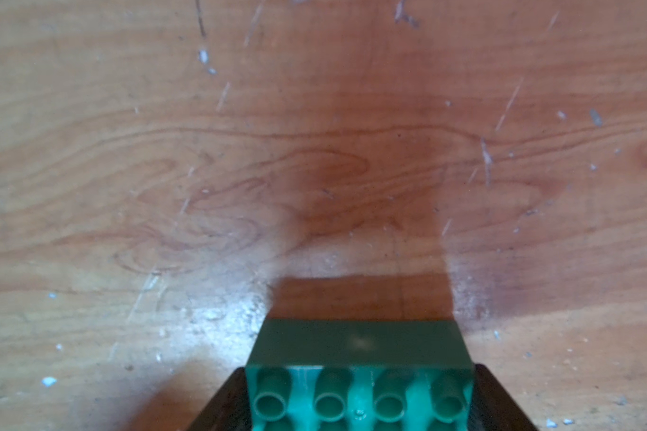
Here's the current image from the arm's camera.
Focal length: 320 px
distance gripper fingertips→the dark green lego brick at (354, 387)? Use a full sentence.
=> From the fingertips, the distance to the dark green lego brick at (354, 387) comes to 1.0 centimeters.
